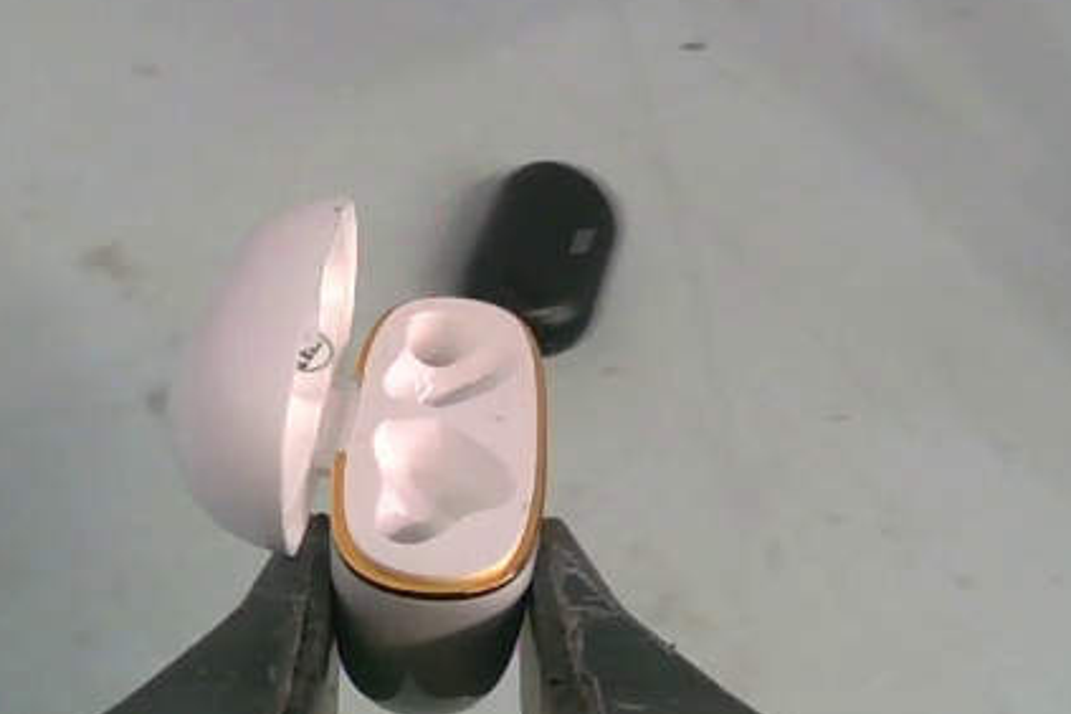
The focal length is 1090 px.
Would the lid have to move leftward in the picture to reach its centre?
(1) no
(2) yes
1
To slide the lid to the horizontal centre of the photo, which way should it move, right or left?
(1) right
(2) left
1
